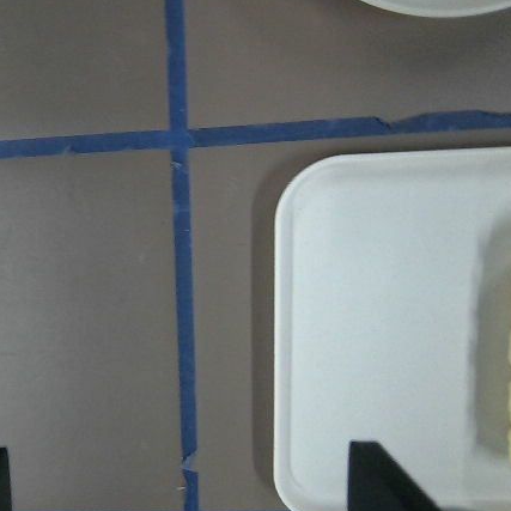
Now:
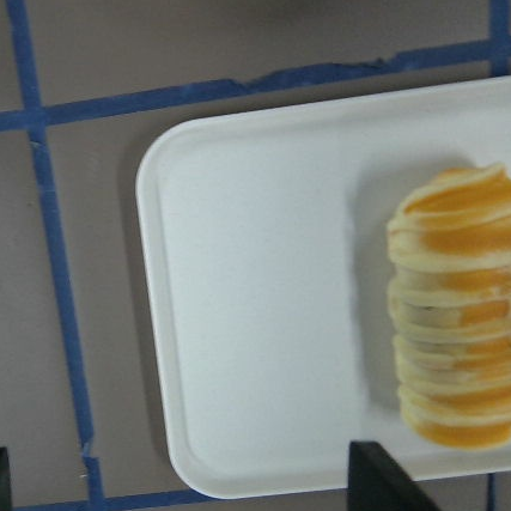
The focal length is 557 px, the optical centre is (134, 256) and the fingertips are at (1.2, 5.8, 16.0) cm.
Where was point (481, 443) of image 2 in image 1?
out of view
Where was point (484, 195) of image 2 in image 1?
out of view
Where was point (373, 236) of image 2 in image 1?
[501, 282]
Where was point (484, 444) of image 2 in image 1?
out of view
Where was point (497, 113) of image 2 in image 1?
out of view
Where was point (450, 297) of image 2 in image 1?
out of view
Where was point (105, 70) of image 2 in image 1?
[255, 98]
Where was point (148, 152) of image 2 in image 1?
[292, 182]
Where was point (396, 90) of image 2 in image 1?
out of view
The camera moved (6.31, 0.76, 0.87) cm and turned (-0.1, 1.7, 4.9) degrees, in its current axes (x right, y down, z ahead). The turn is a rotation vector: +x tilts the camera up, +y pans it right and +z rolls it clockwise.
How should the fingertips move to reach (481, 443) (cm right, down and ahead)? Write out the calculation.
Same point in image 1: out of view, so can't triangulate
Depth by eye ≈ 26.9 cm
Right of the camera ≈ 16.9 cm
Down from the camera ≈ 9.1 cm
Offset = (right, down, depth) - fingertips = (16.9, 9.1, 26.9) - (1.2, 5.8, 16.0) = (15.7, 3.3, 10.9) cm
Would closing now pinch that exact spot? no
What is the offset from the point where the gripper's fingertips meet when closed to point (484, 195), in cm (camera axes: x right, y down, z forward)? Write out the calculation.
Same point in image 1: out of view, so can't triangulate
Depth by eye ≈ 26.0 cm
Right of the camera = (x - centre x) × depth / focal length = (484 - 134) × 26.0 / 557 = 16.3 cm
Down from the camera = (y - centre y) × depth / focal length = (195 - 256) × 26.0 / 557 = -2.8 cm
Offset = (right, down, depth) - fingertips = (16.3, -2.8, 26.0) - (1.2, 5.8, 16.0) = (15.1, -8.6, 10.0) cm
Would closing now pinch that exact spot? no
